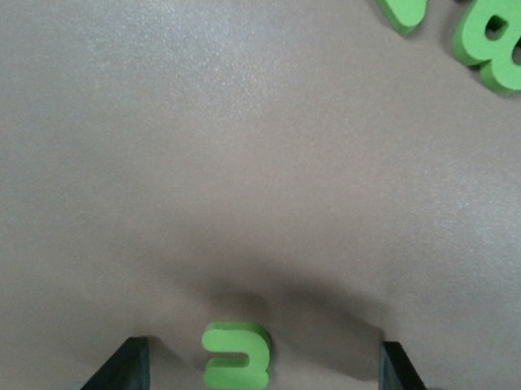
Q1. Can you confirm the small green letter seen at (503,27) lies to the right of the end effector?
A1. Yep.

